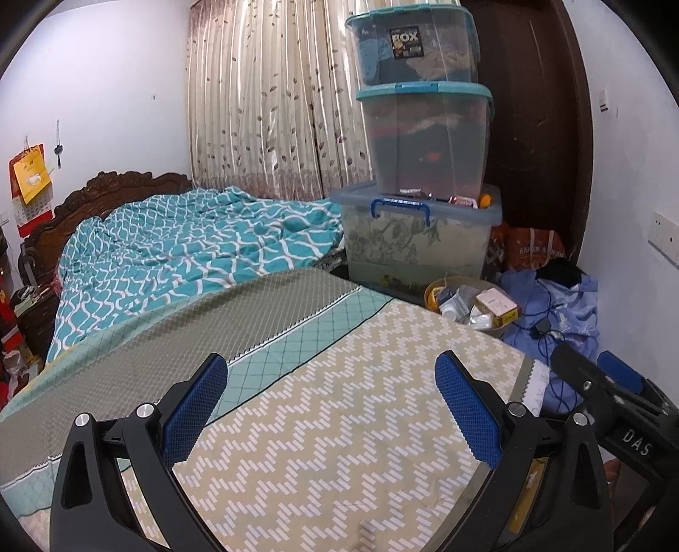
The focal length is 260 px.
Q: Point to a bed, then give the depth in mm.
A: [340, 446], 250 millimeters
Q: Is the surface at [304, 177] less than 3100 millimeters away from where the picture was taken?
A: Yes
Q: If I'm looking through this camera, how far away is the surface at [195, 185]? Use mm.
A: 2150 millimeters
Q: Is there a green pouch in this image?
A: No
